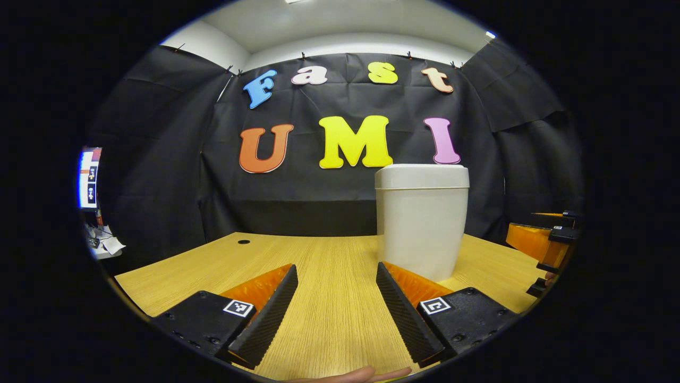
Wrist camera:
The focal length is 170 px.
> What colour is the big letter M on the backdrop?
The letter M is yellow.
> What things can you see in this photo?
I can see a wooden table, a pale bin, gripper jaws, dark curtains and colourful letters on the backdrop.
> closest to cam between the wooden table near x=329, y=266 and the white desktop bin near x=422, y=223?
The white desktop bin
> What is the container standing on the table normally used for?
It looks like a small bin, which is normally used for holding rubbish.
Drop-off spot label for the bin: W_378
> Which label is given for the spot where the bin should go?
W_378
